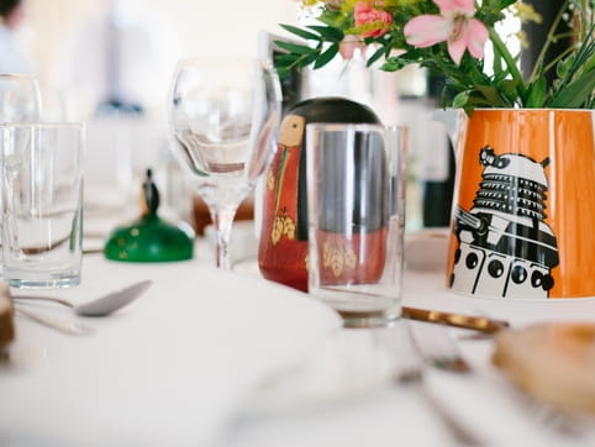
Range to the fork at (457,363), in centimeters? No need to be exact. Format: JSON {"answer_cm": 69}
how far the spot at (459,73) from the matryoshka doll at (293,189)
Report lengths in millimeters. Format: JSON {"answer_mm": 153}
